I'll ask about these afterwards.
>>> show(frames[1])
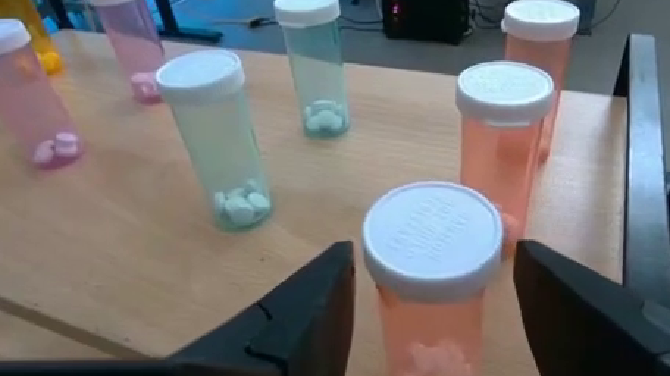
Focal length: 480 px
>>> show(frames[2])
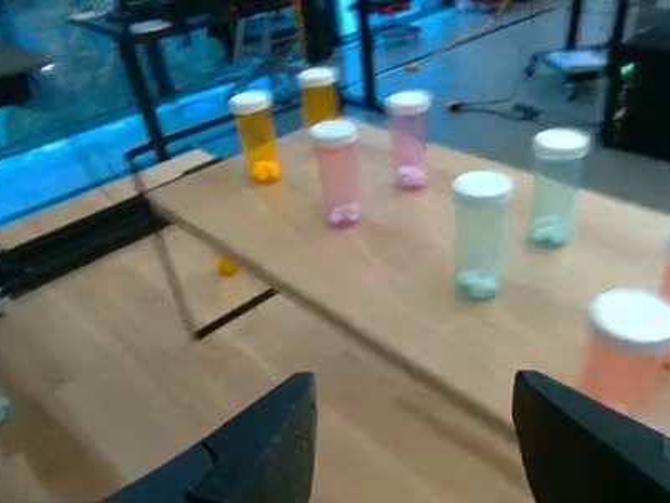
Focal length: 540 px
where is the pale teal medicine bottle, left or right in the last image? right
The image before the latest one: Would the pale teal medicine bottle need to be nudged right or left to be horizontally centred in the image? right
